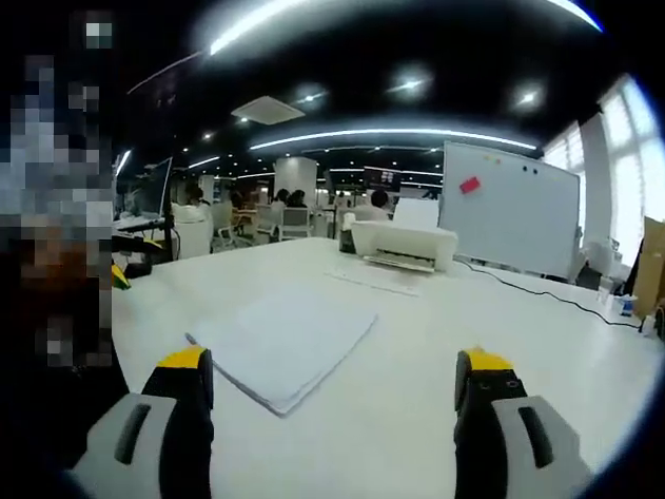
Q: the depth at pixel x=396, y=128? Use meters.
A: Close to 3.724 m.
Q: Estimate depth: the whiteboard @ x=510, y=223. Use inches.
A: Approximately 33.7 in.
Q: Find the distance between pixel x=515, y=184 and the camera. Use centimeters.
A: 80.7 cm or so.
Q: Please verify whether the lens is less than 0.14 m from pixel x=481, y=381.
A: yes
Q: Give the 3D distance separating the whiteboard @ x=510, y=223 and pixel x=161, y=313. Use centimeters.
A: I get 136.9 cm.
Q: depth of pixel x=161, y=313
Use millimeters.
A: 318 mm from the camera.
